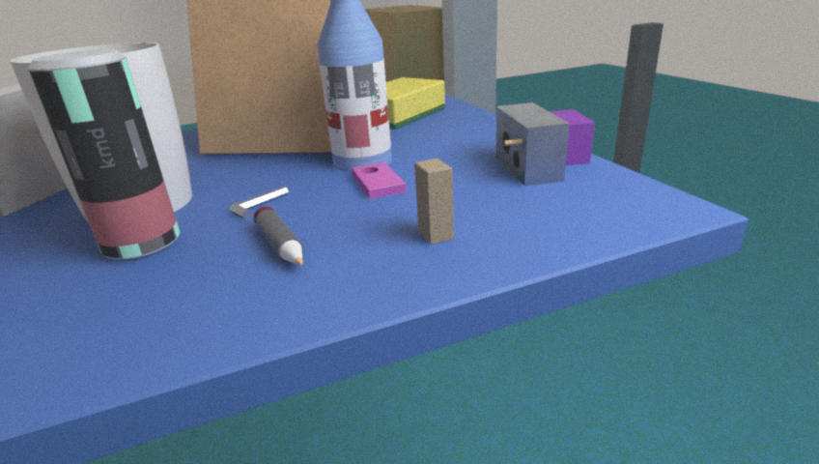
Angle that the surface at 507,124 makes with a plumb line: 0°
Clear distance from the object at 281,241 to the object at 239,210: 0.9 inches
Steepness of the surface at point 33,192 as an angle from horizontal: 90°
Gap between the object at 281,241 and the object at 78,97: 2.2 inches
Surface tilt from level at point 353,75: 90°
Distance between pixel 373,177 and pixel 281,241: 5.4 inches
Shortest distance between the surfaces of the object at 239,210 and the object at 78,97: 1.7 inches
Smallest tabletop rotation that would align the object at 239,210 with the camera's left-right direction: 46°
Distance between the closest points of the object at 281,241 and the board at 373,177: 3.1 inches
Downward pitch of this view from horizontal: 27°
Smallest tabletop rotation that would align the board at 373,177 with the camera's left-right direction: 70°
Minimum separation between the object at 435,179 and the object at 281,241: 3.2 inches
